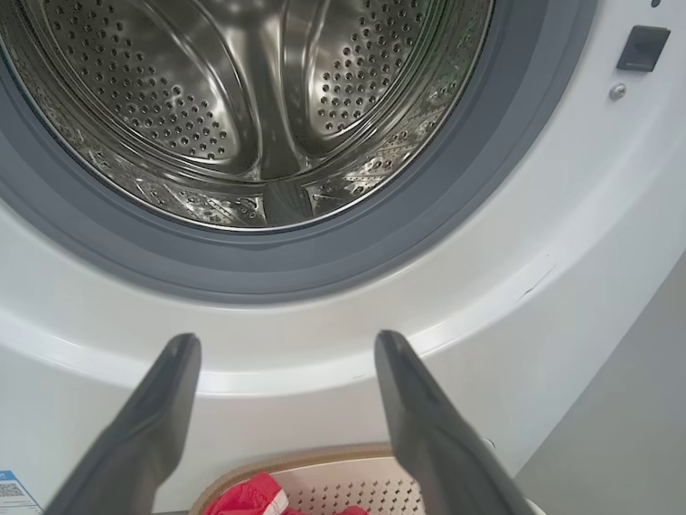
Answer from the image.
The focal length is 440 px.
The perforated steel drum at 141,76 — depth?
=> 55.5 centimetres
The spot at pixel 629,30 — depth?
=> 25.9 centimetres
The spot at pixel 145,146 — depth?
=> 60.5 centimetres
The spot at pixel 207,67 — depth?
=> 56.1 centimetres
